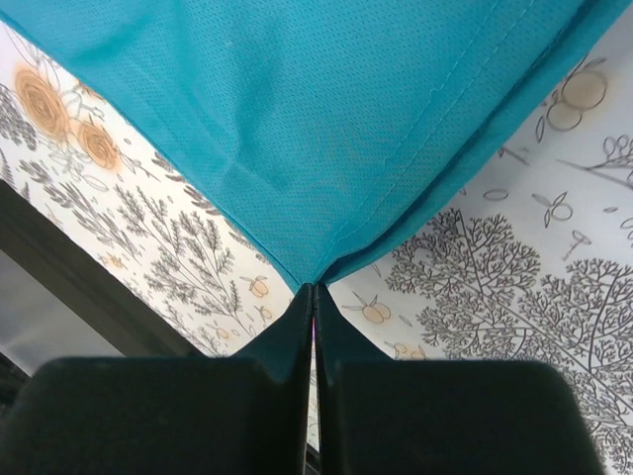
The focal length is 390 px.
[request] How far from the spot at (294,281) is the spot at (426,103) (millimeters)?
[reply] 101 mm
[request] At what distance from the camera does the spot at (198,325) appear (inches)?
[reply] 10.8 in
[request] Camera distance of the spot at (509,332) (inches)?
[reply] 6.1 in
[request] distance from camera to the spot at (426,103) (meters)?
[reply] 0.122 m
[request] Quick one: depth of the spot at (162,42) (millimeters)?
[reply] 157 mm
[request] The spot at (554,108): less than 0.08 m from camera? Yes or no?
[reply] no
